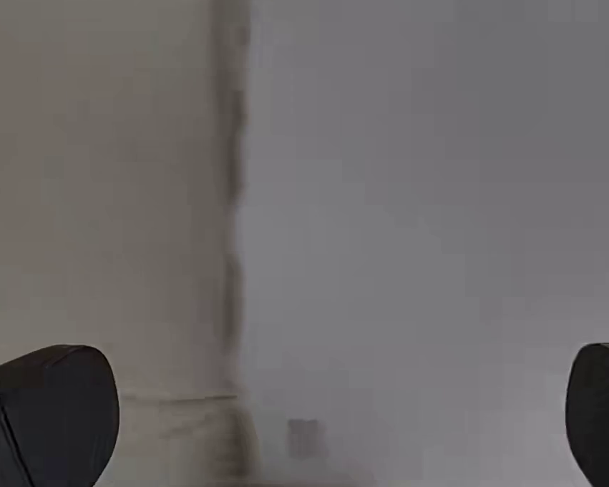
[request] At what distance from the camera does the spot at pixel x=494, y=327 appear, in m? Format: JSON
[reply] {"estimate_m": 1.34}
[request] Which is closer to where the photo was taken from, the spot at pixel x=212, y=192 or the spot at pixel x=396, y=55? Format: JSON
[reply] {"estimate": "spot at pixel x=212, y=192"}
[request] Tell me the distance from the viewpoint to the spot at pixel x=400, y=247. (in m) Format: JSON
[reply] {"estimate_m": 1.39}
